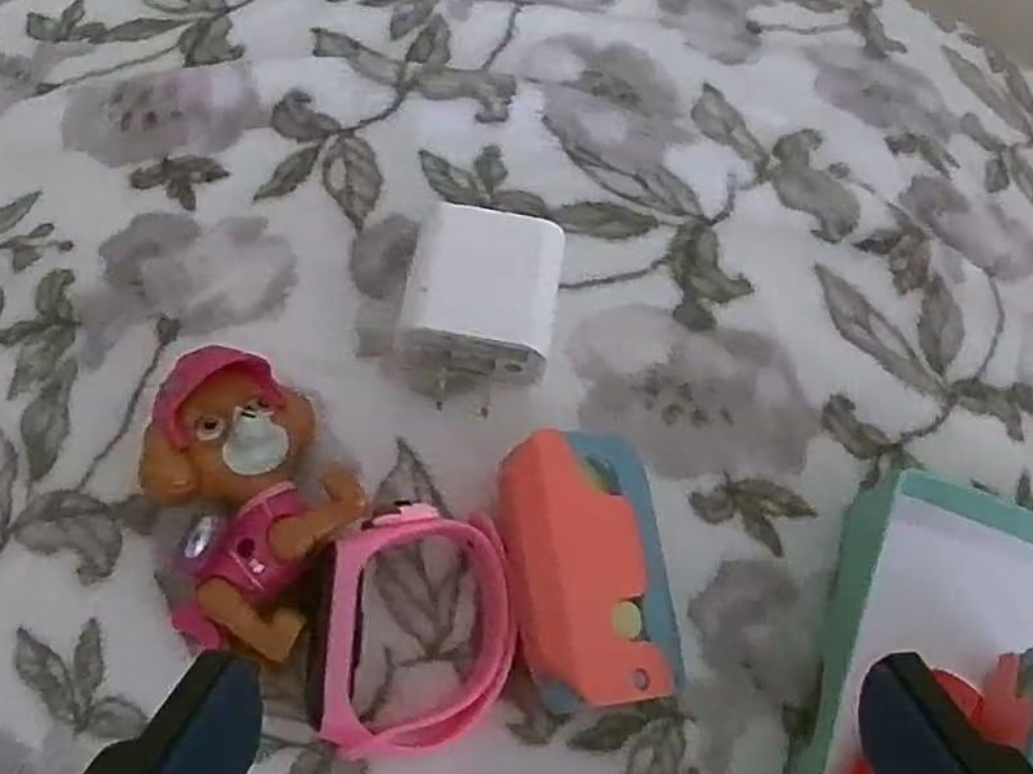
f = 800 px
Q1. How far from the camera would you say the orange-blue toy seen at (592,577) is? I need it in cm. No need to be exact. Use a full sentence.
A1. In camera coordinates, the orange-blue toy seen at (592,577) has a depth of 19 centimeters.

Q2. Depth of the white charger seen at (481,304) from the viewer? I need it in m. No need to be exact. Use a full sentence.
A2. The z-distance from the camera to the white charger seen at (481,304) is 0.21 meters.

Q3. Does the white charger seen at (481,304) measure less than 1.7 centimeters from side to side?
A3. no

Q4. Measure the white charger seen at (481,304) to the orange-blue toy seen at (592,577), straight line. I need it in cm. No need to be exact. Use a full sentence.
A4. The segment joining the white charger seen at (481,304) and the orange-blue toy seen at (592,577) has a length of 8 centimeters.

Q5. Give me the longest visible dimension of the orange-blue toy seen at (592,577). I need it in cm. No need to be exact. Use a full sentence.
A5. Based on the photo, the length of the orange-blue toy seen at (592,577) is estimated at 7 centimeters.

